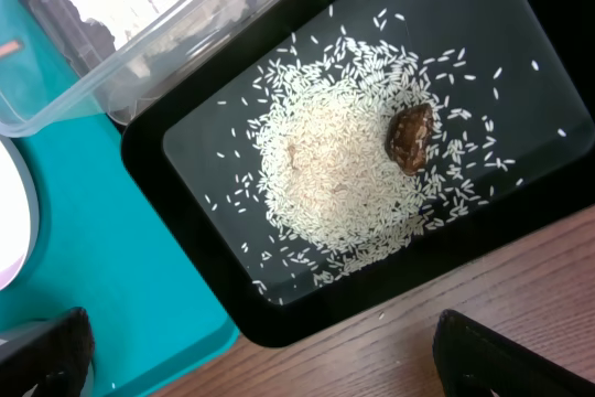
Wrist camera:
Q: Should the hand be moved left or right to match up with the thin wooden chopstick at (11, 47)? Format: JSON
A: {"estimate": "left"}
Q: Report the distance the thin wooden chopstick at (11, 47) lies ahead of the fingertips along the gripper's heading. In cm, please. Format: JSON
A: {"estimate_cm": 16.4}
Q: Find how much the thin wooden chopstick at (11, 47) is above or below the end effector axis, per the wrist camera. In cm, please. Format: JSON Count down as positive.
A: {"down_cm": -6.4}
